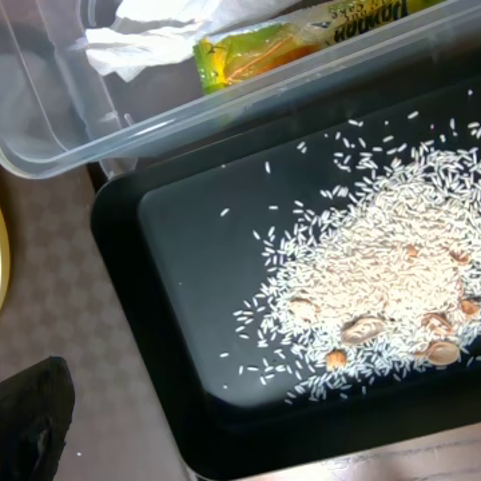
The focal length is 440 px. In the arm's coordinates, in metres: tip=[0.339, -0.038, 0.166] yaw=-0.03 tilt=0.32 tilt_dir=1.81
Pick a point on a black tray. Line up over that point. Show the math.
Black tray: pixel (245, 436)
Spot straight below the gripper: (307, 261)
Error right in the picture ≈ -0.038 m
Error up in the picture ≈ -0.118 m
Picture right, in the arm's axes = (cos(yaw), sin(yaw)) = (cos(-0.03), sin(-0.03)) = (1.000, -0.030)
Picture up, in the arm's axes = (-sin(yaw), cos(yaw)) = (0.030, 1.000)
Move = error right · picture right + error up · picture up = -0.038 · (1.000, -0.030) + (-0.118) · (0.030, 1.000) = (-0.042, -0.117) m
Target = tip + move = (0.339, -0.038) + (-0.042, -0.117) = (0.297, -0.155) m
Distance to move = √((-0.042)² + (-0.117)²) = 0.124 m
Lined up before the move (within 0.02 m)? 0.124 ≥ 0.02, so no
